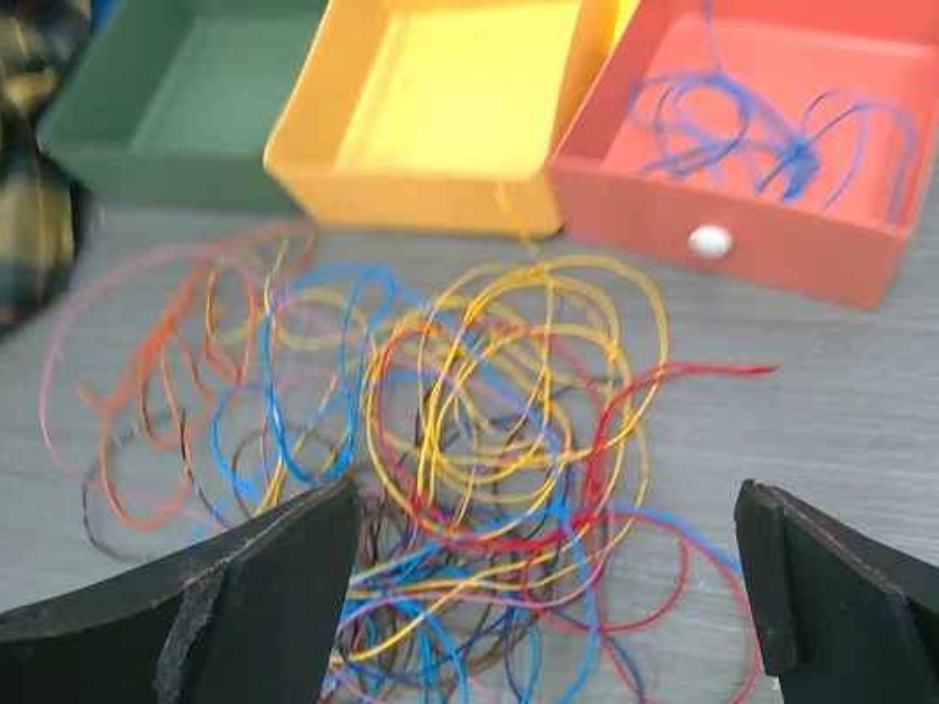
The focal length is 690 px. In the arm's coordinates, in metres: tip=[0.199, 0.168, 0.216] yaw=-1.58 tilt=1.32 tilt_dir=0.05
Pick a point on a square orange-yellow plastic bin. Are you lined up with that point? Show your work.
Square orange-yellow plastic bin: pixel (427, 115)
Going straight down, the gripper lands at: (647, 633)
Offset right in the picture ≈ -0.135 m
Offset up in the picture ≈ 0.346 m
Picture right, in the arm's axes = (cos(yaw), sin(yaw)) = (cos(-1.58), sin(-1.58)) = (-0.009, -1.000)
Picture up, in the arm's axes = (-sin(yaw), cos(yaw)) = (1.000, -0.009)
Move = offset right × picture right + offset up × picture up = -0.135 × (-0.009, -1.000) + 0.346 × (1.000, -0.009) = (0.347, 0.132) m
Target = tip + move = (0.199, 0.168) + (0.347, 0.132) = (0.546, 0.300) m
Distance to move = √(0.347² + 0.132²) = 0.371 m
Lined up (within 0.02 m)? 0.371 ≥ 0.02, so no
